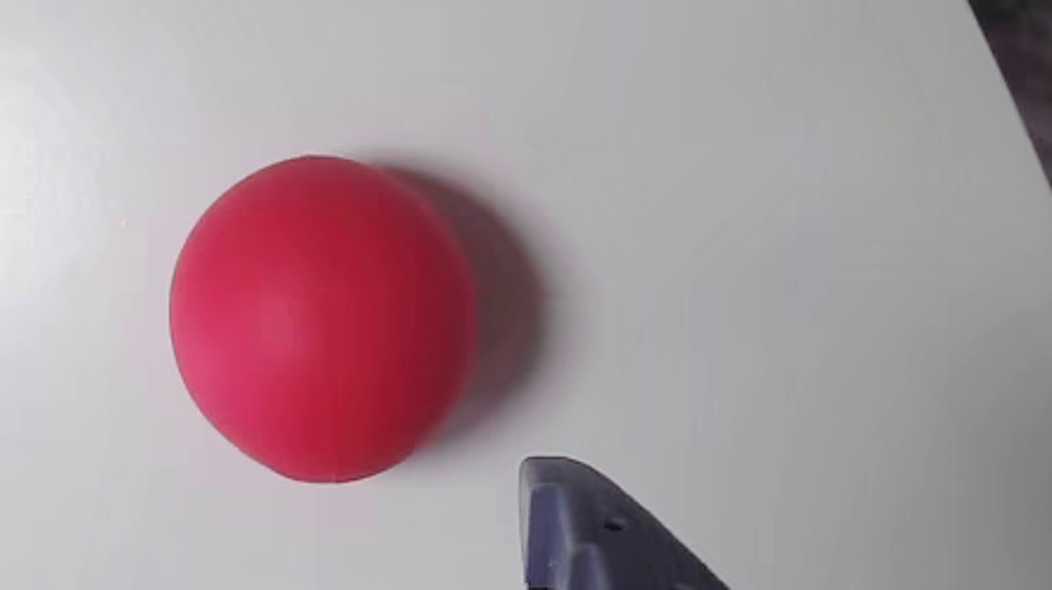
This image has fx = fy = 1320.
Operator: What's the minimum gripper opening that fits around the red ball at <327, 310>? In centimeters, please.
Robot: It's about 5.9 centimeters across.
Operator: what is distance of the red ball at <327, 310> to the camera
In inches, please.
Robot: Close to 9.1 inches.
